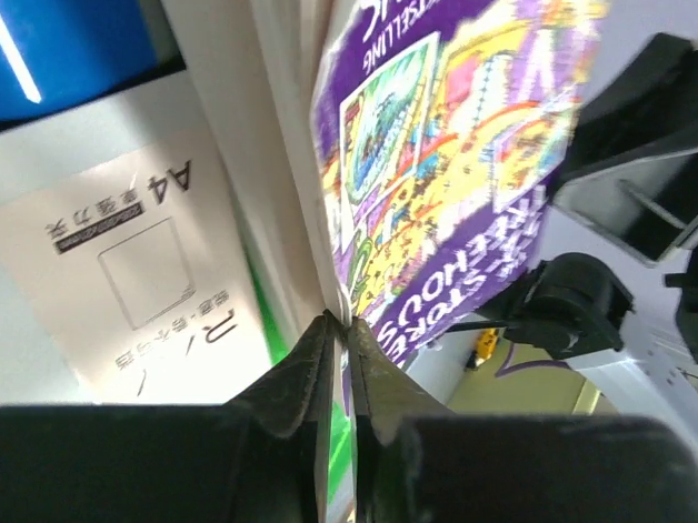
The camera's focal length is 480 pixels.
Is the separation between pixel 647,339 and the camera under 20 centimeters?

No

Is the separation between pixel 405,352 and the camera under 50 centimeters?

Yes

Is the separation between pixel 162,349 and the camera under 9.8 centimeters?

No

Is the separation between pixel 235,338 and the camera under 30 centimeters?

Yes

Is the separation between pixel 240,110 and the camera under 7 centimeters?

No

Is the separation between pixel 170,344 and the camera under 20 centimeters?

Yes

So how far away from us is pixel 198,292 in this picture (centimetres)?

~15.5 centimeters

